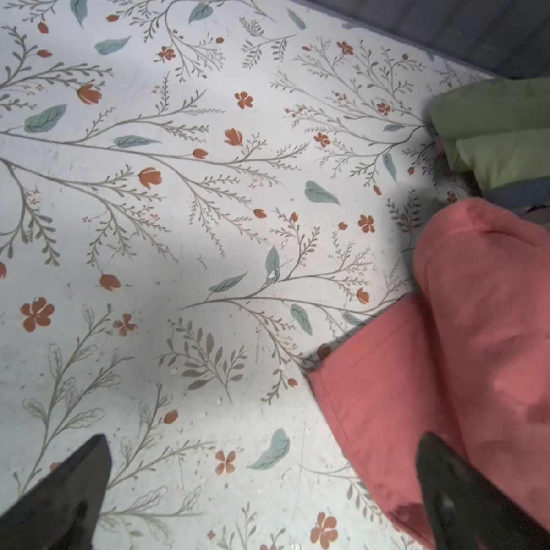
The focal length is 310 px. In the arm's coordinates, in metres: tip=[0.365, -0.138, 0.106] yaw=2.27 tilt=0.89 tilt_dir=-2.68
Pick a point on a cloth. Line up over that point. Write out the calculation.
Cloth: pixel (538, 352)
Going straight down, the gripper lands at: (215, 435)
Offset right in the image ≈ 0.175 m
Offset up in the image ≈ 0.039 m
Image right, in the arm's axes = (cos(yaw), sin(yaw)) = (cos(2.27), sin(2.27)) = (-0.644, 0.765)
Image up, in the arm's axes = (-sin(yaw), cos(yaw)) = (-0.765, -0.644)
Move = offset right × image right + offset up × image up = 0.175 × (-0.644, 0.765) + 0.039 × (-0.765, -0.644) = (-0.143, 0.109) m
Goal = tip + move = (0.365, -0.138) + (-0.143, 0.109) = (0.222, -0.029) m
Length of the move = √((-0.143)² + 0.109²) = 0.180 m
Lined up before the move (within 0.02 m)? 0.180 ≥ 0.02, so no
